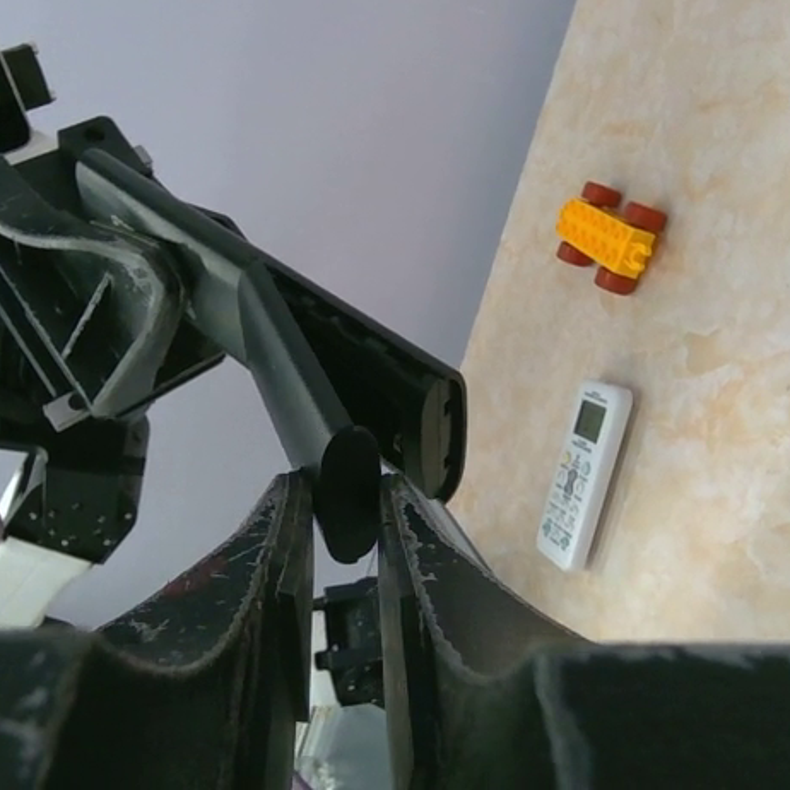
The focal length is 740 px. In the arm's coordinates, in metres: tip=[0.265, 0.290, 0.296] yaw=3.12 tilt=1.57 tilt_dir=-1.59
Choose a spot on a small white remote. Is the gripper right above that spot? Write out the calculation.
Small white remote: pixel (602, 406)
Going straight down, the gripper lands: right of the picture
Gap right in the picture: about -0.184 m
Gap up in the picture: about 0.228 m
Picture right, in the arm's axes = (cos(yaw), sin(yaw)) = (cos(3.12), sin(3.12)) = (-1.000, 0.022)
Picture up, in the arm's axes = (-sin(yaw), cos(yaw)) = (-0.022, -1.000)
Move = gap right * picture right + gap up * picture up = -0.184 * (-1.000, 0.022) + 0.228 * (-0.022, -1.000) = (0.179, -0.232) m
New position = tip + move = (0.265, 0.290) + (0.179, -0.232) = (0.444, 0.058) m
Distance to move = sqrt(0.179^2 + (-0.232)^2) = 0.293 m
Lined up (within 0.02 m)? 0.293 >= 0.02, so no
